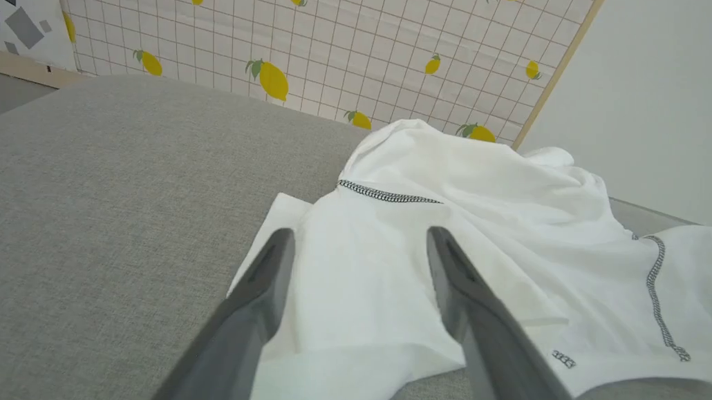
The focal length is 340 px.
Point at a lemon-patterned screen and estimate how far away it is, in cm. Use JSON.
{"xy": [321, 33], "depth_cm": 82.1}
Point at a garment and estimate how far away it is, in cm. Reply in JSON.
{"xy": [493, 200], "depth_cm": 31.3}
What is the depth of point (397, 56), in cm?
83.1
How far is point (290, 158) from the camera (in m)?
0.32
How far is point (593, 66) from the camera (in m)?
0.94
